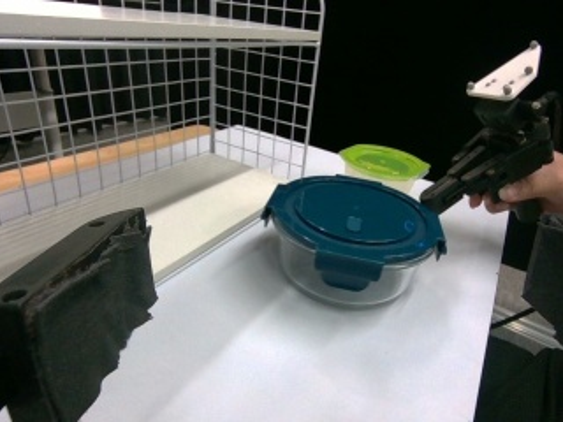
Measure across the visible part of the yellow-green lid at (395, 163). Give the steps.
Actual span ≈ 10.8 cm
Endpoints: (343, 158), (429, 167)
Apparent span = √((429 − 343)² + (167 − 158)²) = 86 px
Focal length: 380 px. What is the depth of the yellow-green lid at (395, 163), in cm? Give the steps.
Distance from the camera = focal length × actual span ÷ apparent span = 380 × 10.8 ÷ 86 = 47.7 cm
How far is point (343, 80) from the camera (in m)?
1.256
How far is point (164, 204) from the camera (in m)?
0.412
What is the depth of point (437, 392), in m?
0.258
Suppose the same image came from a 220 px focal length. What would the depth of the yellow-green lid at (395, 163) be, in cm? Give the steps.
Distance from the camera = focal length × actual span ÷ apparent span = 220 × 10.8 ÷ 86 = 27.6 cm
